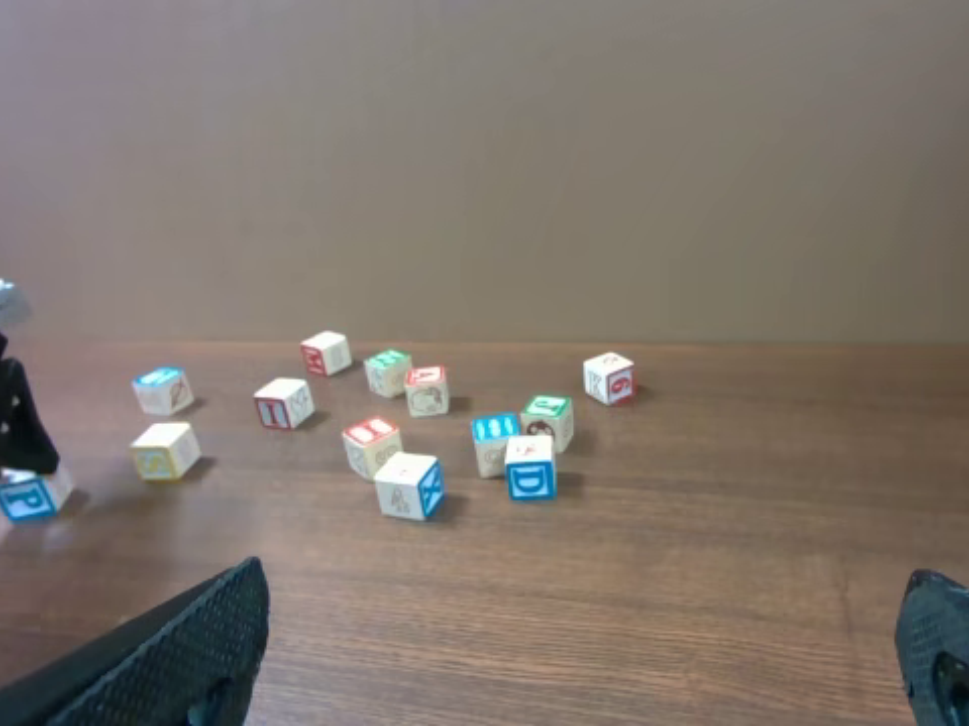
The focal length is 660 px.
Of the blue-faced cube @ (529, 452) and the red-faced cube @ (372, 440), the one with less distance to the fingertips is the blue-faced cube.
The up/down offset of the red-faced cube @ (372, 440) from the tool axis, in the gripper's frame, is 6.3 inches down.
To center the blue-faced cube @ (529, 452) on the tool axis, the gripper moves 1.4 inches left and 6.0 inches down.
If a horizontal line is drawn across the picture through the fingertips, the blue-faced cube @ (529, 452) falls above it.
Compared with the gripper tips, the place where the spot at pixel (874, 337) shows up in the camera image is higher.
